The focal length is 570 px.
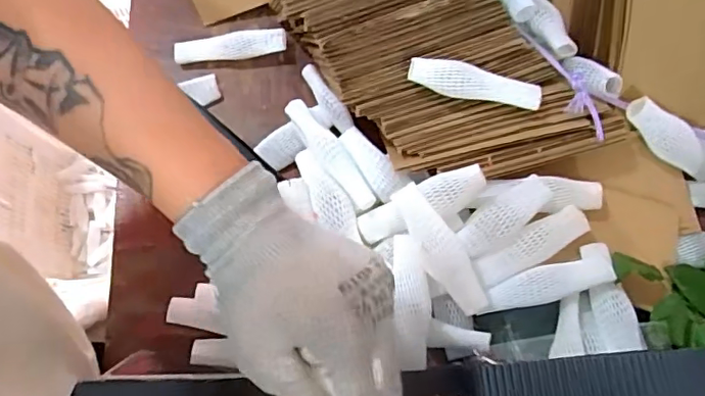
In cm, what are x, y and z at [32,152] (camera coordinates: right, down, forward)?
(-64.5, -9.2, 115.3)

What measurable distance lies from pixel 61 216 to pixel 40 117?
1097 mm

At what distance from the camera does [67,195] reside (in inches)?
48.78

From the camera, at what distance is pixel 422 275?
1.202 feet

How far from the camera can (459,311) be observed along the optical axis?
15.54 inches

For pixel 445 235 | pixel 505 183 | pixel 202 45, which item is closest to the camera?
pixel 445 235

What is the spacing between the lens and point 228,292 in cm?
26.8

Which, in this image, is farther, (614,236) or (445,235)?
(614,236)

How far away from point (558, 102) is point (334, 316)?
0.25 m

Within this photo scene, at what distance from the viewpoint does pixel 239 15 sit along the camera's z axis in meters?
0.49

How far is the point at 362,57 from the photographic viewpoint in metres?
0.41

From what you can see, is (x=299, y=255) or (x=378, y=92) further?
(x=378, y=92)

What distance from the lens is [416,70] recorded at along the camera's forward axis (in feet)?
1.29

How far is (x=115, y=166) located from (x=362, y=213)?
0.576ft

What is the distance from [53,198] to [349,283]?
116.0 centimetres

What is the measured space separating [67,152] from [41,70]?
1.04 m

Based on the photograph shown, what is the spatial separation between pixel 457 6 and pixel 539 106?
0.318 ft

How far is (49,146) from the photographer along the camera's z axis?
1.16 metres

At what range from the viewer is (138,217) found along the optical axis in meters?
0.44

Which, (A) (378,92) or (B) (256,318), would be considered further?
(A) (378,92)

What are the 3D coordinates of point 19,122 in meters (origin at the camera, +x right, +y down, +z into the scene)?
(-0.647, -0.146, 1.113)

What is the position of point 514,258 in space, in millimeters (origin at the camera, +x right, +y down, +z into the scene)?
(108, 41, 382)

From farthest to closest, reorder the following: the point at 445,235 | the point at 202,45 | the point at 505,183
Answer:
1. the point at 202,45
2. the point at 505,183
3. the point at 445,235
